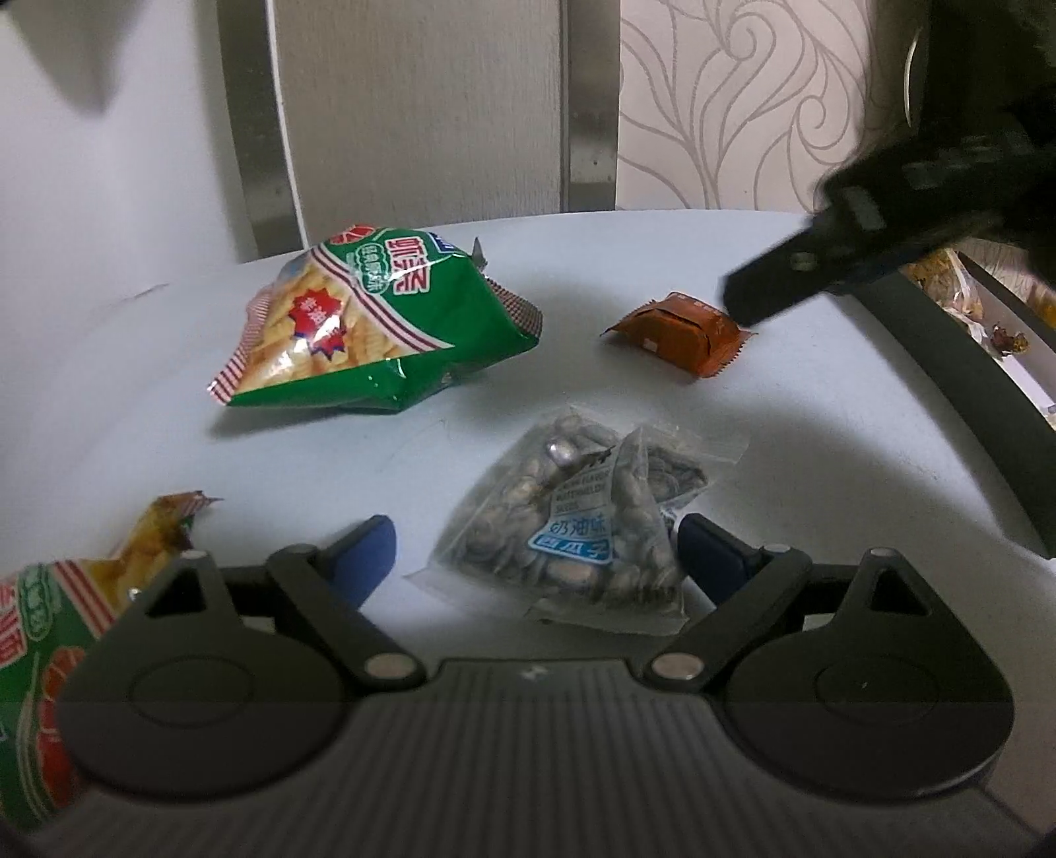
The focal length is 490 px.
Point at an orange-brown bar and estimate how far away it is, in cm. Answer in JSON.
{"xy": [680, 329], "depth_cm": 22.7}
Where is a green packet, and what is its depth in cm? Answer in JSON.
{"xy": [375, 317], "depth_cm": 19.0}
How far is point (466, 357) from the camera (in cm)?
20.1
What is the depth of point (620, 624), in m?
0.120
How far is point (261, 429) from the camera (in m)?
0.208
